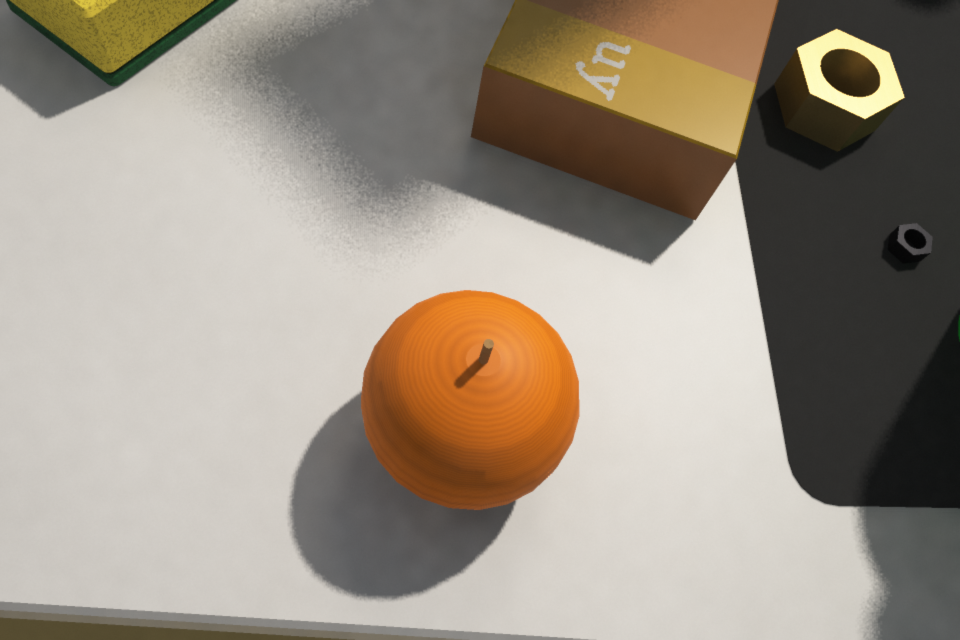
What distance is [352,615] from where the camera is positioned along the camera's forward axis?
0.752 feet

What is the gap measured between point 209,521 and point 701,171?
19.2cm

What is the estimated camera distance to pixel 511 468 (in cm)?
20.7

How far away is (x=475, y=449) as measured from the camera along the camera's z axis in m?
0.203

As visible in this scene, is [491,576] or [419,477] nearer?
[419,477]

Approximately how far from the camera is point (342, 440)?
250 millimetres

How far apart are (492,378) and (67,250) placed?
0.155 meters

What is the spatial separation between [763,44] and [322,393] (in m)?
0.195

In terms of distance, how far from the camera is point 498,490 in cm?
21.1

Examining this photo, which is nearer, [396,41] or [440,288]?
[440,288]

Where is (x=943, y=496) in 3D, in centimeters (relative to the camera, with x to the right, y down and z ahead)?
(15.0, 5.7, 26.6)

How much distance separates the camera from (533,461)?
0.210 meters

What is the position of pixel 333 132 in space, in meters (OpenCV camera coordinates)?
(-0.053, -0.068, 0.299)

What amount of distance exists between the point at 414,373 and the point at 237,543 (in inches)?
3.05

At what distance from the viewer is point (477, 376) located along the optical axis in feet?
0.669

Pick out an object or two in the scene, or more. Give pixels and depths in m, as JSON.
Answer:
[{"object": "nut", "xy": [915, 238], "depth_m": 0.307}]

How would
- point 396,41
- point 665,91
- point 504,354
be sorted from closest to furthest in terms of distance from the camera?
1. point 504,354
2. point 665,91
3. point 396,41

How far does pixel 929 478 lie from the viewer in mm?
269
